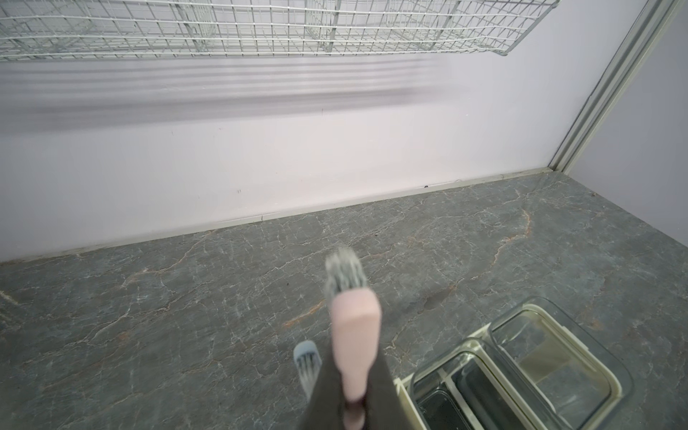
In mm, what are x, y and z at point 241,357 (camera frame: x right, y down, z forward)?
(-119, 153, 272)

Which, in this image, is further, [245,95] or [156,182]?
[156,182]

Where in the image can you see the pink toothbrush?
(355, 335)

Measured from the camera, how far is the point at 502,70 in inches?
17.57

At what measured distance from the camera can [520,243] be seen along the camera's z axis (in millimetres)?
418

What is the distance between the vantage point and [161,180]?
1.243 ft

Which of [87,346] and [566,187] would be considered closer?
[87,346]

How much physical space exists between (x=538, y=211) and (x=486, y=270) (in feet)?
0.715

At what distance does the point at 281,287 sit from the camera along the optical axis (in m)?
0.338

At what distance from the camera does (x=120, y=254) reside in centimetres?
36.9

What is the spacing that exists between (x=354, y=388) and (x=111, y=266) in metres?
0.448

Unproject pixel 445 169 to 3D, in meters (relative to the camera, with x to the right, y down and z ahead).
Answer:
(0.223, -0.090, 0.546)

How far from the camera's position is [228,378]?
0.257 metres

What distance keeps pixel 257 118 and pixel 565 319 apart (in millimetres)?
424

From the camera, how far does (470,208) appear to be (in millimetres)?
482

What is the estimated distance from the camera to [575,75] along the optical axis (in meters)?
0.500

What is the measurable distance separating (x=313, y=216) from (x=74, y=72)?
346 mm

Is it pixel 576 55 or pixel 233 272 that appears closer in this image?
pixel 233 272
